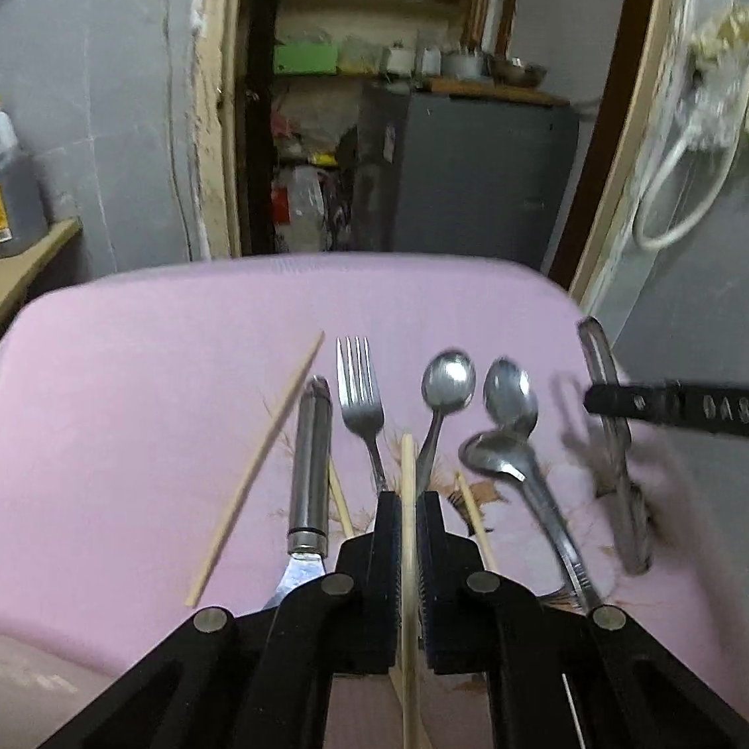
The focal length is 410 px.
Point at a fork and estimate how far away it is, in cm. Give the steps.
Pixel: (361, 403)
Edge pixels: (343, 419), (383, 410)
Span in the image = √((383 - 343)² + (419 - 410)²) = 41 px
True span ≈ 2.5 cm
Distance = focal length · true span / span in the image = 410 · 2.5 / 41 = 25.0 cm
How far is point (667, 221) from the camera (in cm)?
63.1
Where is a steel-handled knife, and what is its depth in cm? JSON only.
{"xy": [310, 463], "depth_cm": 21.5}
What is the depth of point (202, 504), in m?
0.188
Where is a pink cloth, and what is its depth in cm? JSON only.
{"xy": [115, 403], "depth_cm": 21.1}
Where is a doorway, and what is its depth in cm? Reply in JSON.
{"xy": [413, 138], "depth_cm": 79.1}
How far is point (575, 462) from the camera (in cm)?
23.5
